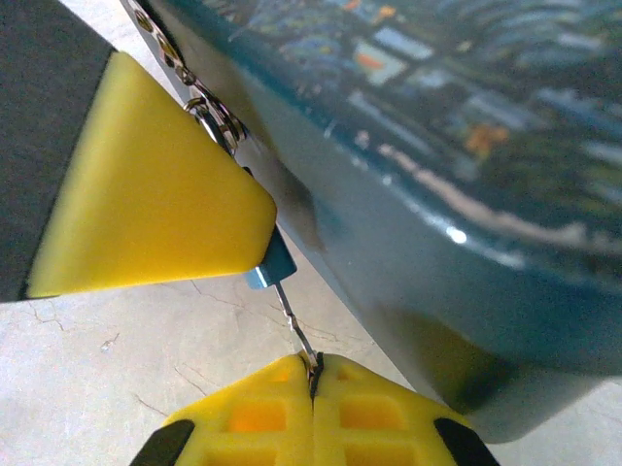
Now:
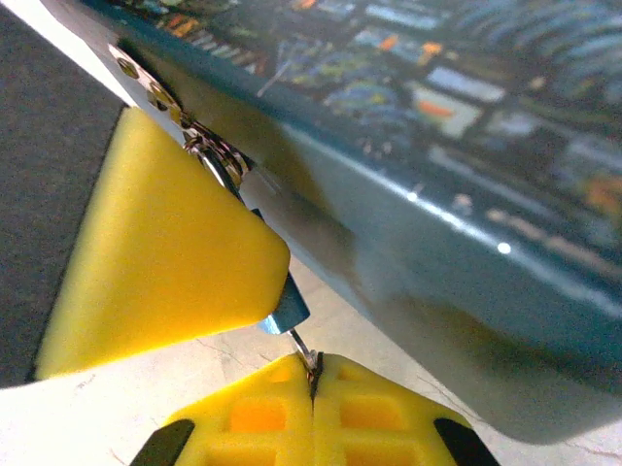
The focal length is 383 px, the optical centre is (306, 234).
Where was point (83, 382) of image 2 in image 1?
[108, 339]
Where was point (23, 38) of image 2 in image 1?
moved
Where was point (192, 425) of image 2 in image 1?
on the gripper
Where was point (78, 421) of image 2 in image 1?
[105, 373]
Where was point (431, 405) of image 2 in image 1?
on the gripper
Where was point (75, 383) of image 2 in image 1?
[101, 342]
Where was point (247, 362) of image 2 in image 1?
[258, 312]
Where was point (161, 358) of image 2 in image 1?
[180, 314]
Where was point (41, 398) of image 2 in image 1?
[70, 356]
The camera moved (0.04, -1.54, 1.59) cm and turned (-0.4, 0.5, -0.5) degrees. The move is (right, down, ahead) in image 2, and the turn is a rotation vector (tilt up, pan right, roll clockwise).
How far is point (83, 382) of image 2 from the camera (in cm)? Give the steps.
Same point in image 1: (108, 339)
Lens distortion: small
Corrected for the turn = (108, 339) rotated by (0.4, -0.5, 0.5) degrees = (103, 335)
Parallax in y = 335 − 382 = -47 px
Pixels from centre = 335 − 234 = 101 px
Depth = (focal length × move down − pixels from centre × move ahead) / parallax = (383 × (-1.54) − 101 × 1.59) / (-47) = (-589.82 − 160.59) / (-47) = -750.41 / (-47) = 16.0 cm
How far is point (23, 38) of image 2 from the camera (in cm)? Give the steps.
Same point in image 1: it moved, so can't triangulate
Estimated depth ≈ 4.1 cm
